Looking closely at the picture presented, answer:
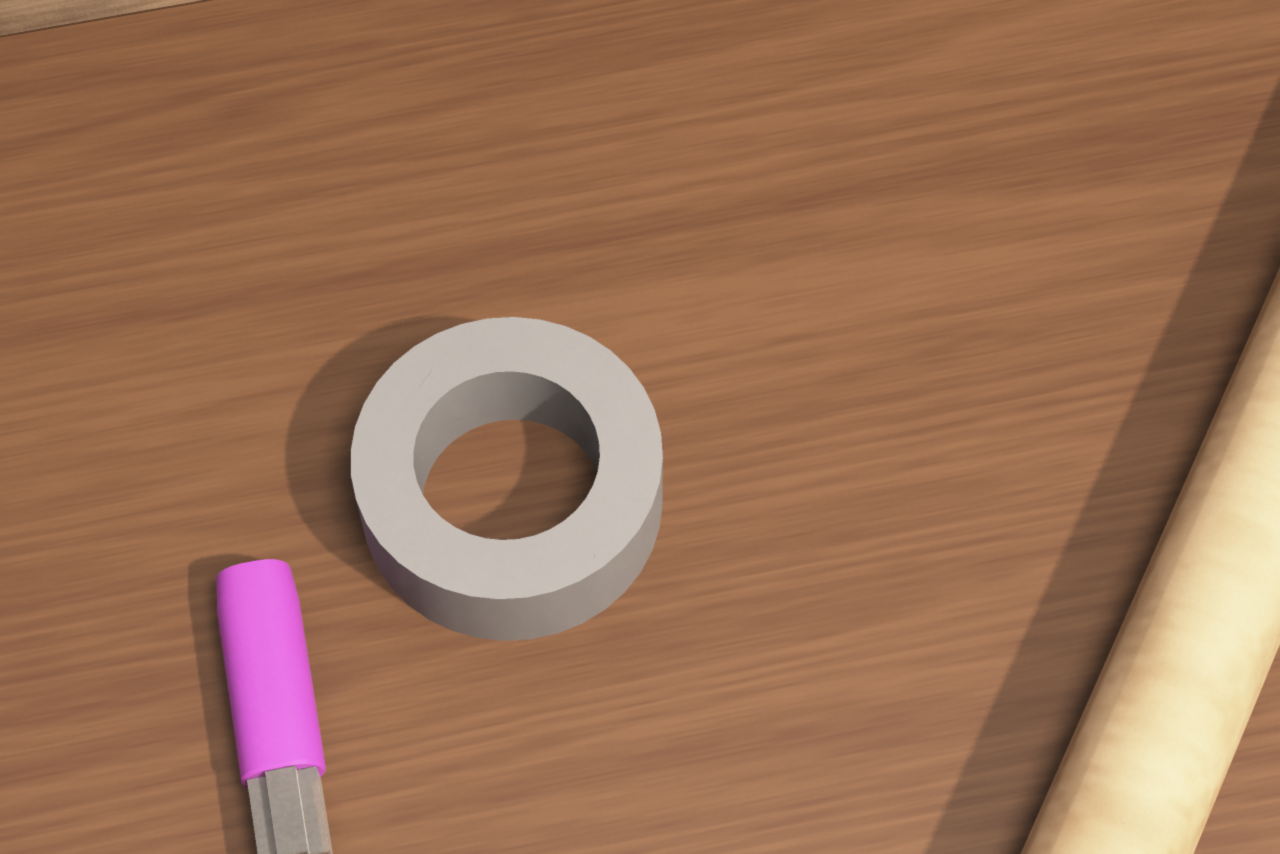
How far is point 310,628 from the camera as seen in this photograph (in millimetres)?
454

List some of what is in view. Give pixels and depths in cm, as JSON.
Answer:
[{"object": "plug", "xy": [273, 707], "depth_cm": 43.5}]

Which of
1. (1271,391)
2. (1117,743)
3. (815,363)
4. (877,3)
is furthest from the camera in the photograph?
(877,3)

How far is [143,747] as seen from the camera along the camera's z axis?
1.459 ft

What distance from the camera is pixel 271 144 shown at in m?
0.50

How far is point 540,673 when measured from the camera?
1.477ft

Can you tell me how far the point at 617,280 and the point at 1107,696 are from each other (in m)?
0.12

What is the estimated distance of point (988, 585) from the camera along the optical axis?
0.46m

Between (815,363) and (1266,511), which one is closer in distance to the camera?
(1266,511)

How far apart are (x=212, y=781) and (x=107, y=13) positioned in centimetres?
98.0

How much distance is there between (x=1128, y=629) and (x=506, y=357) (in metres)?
0.12

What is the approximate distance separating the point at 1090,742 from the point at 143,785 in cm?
15.8

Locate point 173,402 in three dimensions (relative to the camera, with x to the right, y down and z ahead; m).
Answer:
(-0.085, -0.004, 0.474)

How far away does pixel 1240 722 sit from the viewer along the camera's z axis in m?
0.43

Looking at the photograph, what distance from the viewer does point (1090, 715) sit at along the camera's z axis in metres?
0.43

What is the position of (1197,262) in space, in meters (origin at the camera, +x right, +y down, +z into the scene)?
(0.103, -0.031, 0.485)

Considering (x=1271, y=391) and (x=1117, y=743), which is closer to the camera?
(x=1117, y=743)

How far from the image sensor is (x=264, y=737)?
0.43 meters
